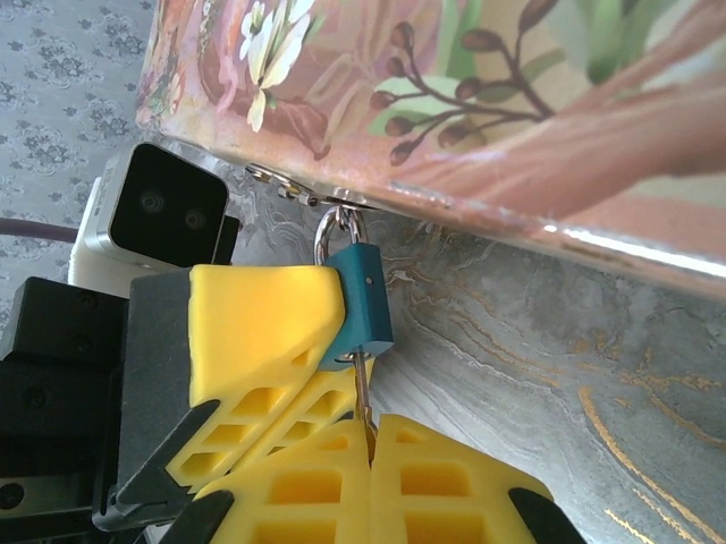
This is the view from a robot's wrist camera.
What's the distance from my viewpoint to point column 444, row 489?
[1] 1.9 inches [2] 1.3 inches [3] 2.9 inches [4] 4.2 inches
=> [3] 2.9 inches
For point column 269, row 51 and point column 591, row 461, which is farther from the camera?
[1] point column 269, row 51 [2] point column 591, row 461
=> [2] point column 591, row 461
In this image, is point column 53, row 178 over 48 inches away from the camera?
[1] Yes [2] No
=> [2] No
